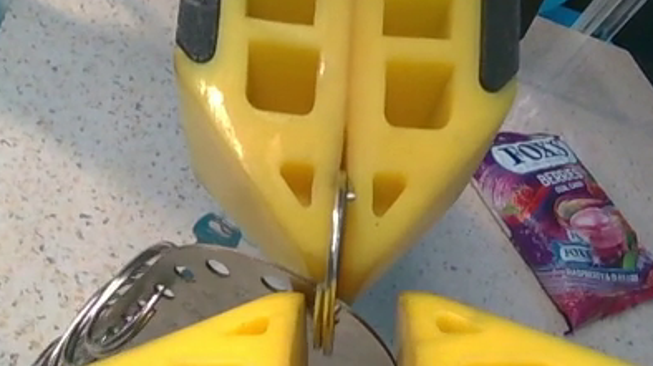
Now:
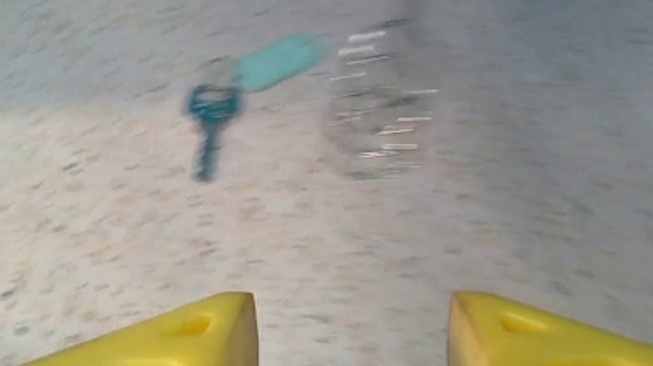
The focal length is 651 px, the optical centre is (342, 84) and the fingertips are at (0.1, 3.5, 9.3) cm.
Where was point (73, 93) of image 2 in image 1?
[117, 161]
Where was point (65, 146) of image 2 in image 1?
[90, 198]
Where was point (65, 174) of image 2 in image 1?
[78, 220]
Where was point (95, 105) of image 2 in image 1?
[129, 180]
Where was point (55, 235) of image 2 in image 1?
[43, 264]
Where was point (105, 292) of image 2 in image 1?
[55, 333]
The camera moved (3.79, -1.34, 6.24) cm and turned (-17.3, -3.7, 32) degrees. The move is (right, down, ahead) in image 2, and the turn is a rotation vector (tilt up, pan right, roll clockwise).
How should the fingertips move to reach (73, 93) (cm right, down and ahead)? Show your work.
Match in image 1: (117, 161)
Lens distortion: small
With the camera's turn undone = (117, 161) rotated by (17.3, 3.7, -32) degrees = (184, 67)
Parallax in x = 184 - 73 = 111 px
Pixels from centre = 184 - 342 = -158 px
Depth = (focal length * move right - pixels from centre * move ahead) / parallax = (651 * 3.79 - (-158) * 6.24) / 111 = (2467.29 - (-985.92)) / 111 = 3453.21 / 111 = 31.1 cm
Right of the camera = (x - centre x) * depth / focal length = (73 - 342) * 31.1 / 651 = -12.9 cm
Down from the camera = (y - centre y) * depth / focal length = (93 - 84) * 31.1 / 651 = 0.4 cm
Offset = (right, down, depth) - fingertips = (-12.9, 0.4, 31.1) - (0.1, 3.5, 9.3) = (-13.0, -3.1, 21.8) cm
Between the fingers? no
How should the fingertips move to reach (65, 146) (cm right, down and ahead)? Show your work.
Match in image 1: (90, 198)
Lens distortion: small
With the camera's turn undone = (90, 198) rotated by (17.3, 3.7, -32) degrees = (184, 109)
Parallax in x = 184 - 65 = 119 px
Pixels from centre = 184 - 342 = -158 px
Depth = (focal length * move right - pixels from centre * move ahead) / parallax = (651 * 3.79 - (-158) * 6.24) / 119 = (2467.29 - (-985.92)) / 119 = 3453.21 / 119 = 29.0 cm
Right of the camera = (x - centre x) * depth / focal length = (65 - 342) * 29.0 / 651 = -12.3 cm
Down from the camera = (y - centre y) * depth / focal length = (146 - 84) * 29.0 / 651 = 2.8 cm
Offset = (right, down, depth) - fingertips = (-12.3, 2.8, 29.0) - (0.1, 3.5, 9.3) = (-12.4, -0.7, 19.7) cm
Between the fingers? no
